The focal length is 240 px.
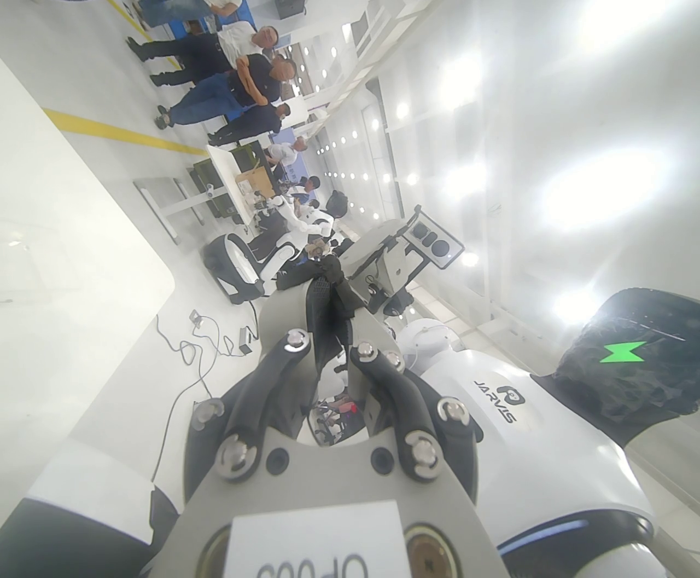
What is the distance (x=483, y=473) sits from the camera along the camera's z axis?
31.6cm

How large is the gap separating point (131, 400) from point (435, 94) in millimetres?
5475

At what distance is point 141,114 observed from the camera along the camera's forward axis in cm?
228.5

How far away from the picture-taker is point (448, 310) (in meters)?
5.535

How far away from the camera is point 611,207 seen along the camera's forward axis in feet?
8.627

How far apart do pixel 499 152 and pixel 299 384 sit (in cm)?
456.1

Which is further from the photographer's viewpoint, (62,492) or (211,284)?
(211,284)

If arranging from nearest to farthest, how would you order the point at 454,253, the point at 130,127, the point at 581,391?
the point at 454,253 < the point at 581,391 < the point at 130,127

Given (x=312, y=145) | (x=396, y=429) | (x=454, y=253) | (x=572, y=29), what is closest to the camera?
(x=396, y=429)

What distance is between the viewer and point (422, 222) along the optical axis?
26.4 centimetres

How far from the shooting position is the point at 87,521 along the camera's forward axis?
0.524 m

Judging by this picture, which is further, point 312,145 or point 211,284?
point 312,145

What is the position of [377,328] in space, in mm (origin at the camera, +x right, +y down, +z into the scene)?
(18, 18, 107)

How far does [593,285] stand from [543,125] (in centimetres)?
203.3

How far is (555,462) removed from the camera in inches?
12.00

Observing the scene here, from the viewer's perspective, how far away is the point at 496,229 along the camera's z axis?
3922mm

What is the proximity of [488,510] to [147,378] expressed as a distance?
58.67 inches

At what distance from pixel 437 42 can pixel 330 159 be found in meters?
3.372

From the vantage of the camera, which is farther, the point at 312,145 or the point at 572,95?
the point at 312,145

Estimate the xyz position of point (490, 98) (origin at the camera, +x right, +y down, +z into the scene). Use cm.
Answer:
(211.1, -258.3, 334.3)

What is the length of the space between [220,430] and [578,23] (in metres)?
4.234

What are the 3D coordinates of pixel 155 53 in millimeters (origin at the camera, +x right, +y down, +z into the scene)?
(-1984, -2543, 2663)

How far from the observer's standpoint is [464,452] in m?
0.066
